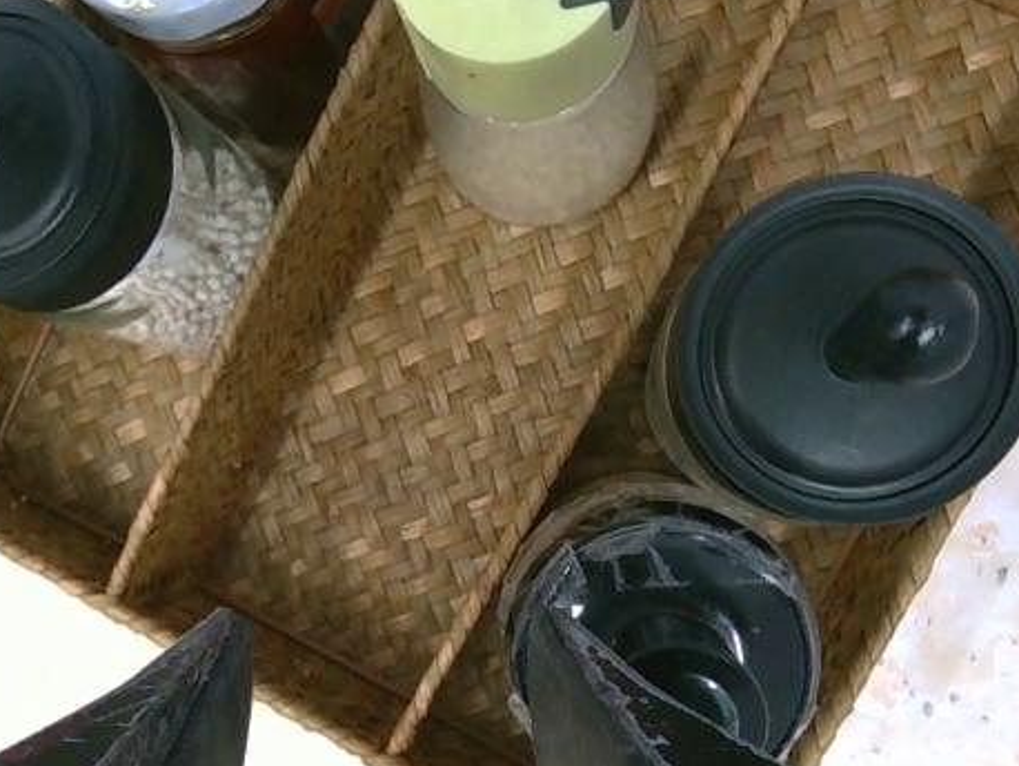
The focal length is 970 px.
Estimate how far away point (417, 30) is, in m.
0.181
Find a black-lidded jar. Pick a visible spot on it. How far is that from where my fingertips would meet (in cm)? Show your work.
Where the fingertips would meet: pixel (388, 627), depth ≈ 14.9 cm
Black-lidded jar: pixel (842, 388), depth ≈ 16.5 cm
Forward = object depth - fingertip depth = 16.5 - 14.9 = 1.6 cm
Right of the fingertips ≈ 7.7 cm
Down from the fingertips ≈ -3.9 cm
Total distance = sqrt(forward^2 + right^2 + down^2) = sqrt(1.6^2 + 7.7^2 + (-3.9)^2) = 8.8 cm
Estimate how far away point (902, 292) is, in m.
0.130
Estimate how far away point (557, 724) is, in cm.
12.2
